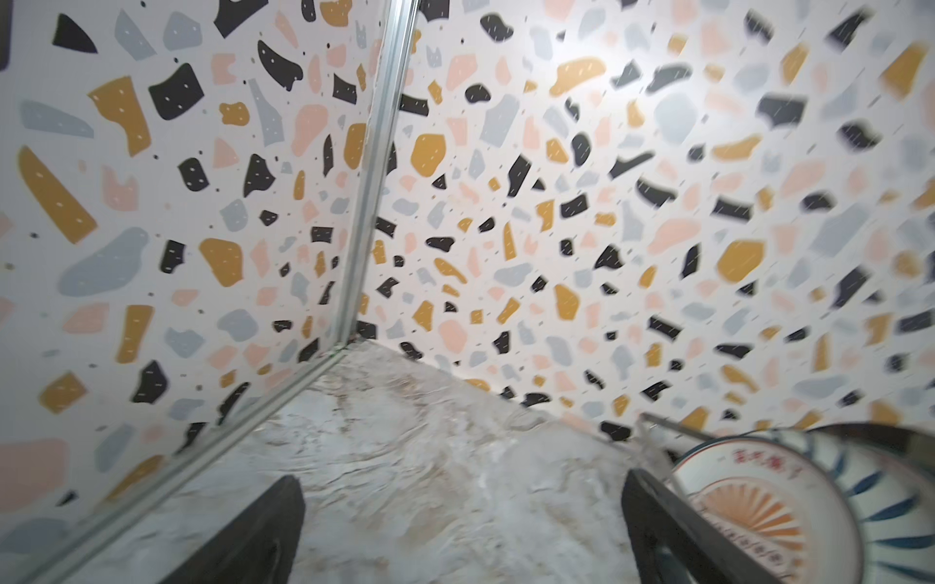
The hand-frame displacement from the fingertips to the orange sunburst plate at (749, 510) is 29.1 cm right, 22.8 cm down and 14.3 cm forward.
